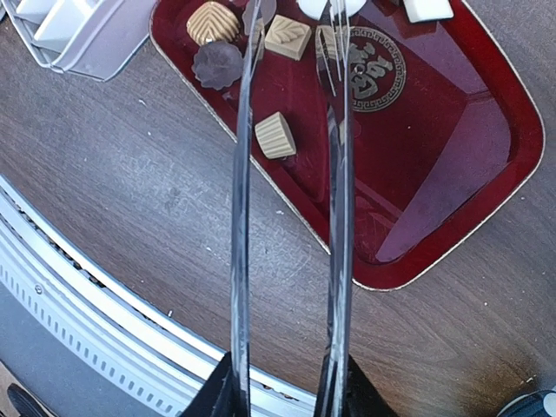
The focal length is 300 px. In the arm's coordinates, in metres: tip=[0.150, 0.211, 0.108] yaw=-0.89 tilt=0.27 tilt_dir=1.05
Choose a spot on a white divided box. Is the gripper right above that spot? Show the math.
White divided box: pixel (88, 38)
Where the gripper would land: (301, 265)
Offset right in the picture ≈ -0.115 m
Offset up in the picture ≈ 0.146 m
Picture right, in the arm's axes = (cos(yaw), sin(yaw)) = (cos(-0.89), sin(-0.89)) = (0.629, -0.777)
Picture up, in the arm's axes = (-sin(yaw), cos(yaw)) = (0.777, 0.629)
Move = offset right × picture right + offset up × picture up = -0.115 × (0.629, -0.777) + 0.146 × (0.777, 0.629) = (0.041, 0.181) m
Target = tip + move = (0.150, 0.211) + (0.041, 0.181) = (0.191, 0.392) m
Length of the move = √(0.041² + 0.181²) = 0.186 m
Lined up (within 0.02 m)? 0.186 ≥ 0.02, so no
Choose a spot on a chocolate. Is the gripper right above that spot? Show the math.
Chocolate: pixel (219, 60)
Where the gripper would land: (301, 265)
Offset right in the picture ≈ -0.041 m
Offset up in the picture ≈ 0.126 m
Picture right, in the arm's axes = (cos(yaw), sin(yaw)) = (cos(-0.89), sin(-0.89)) = (0.629, -0.777)
Picture up, in the arm's axes = (-sin(yaw), cos(yaw)) = (0.777, 0.629)
Move = offset right × picture right + offset up × picture up = -0.041 × (0.629, -0.777) + 0.126 × (0.777, 0.629) = (0.072, 0.111) m
Target = tip + move = (0.150, 0.211) + (0.072, 0.111) = (0.222, 0.322) m
Length of the move = √(0.072² + 0.111²) = 0.132 m
Lined up (within 0.02 m)? 0.132 ≥ 0.02, so no
